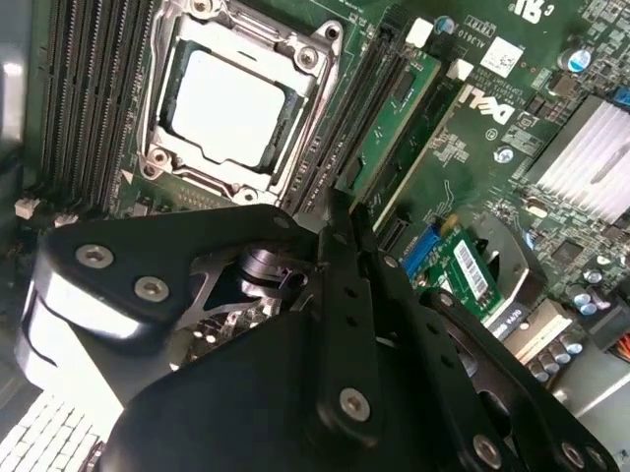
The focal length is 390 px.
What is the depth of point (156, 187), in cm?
20.0
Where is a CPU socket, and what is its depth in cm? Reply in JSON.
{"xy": [243, 84], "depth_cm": 16.5}
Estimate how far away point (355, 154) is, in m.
0.18
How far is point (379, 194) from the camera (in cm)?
17.3
